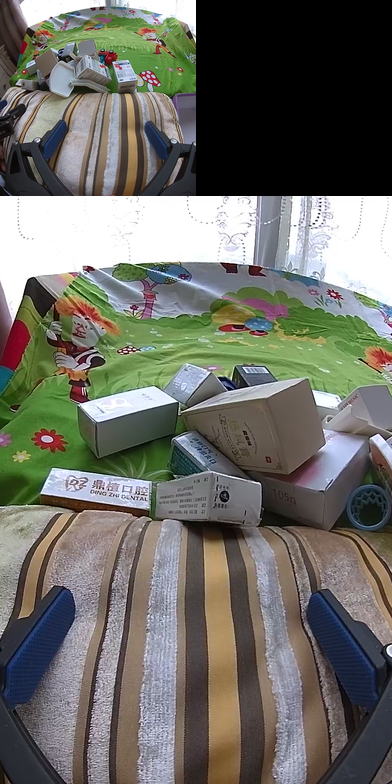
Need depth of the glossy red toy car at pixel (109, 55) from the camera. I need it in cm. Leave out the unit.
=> 23.6
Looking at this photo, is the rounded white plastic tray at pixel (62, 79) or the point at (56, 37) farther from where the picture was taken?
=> point at (56, 37)
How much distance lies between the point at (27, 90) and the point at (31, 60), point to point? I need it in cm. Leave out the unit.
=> 24.1
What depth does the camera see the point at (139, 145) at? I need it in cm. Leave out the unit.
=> 8.0
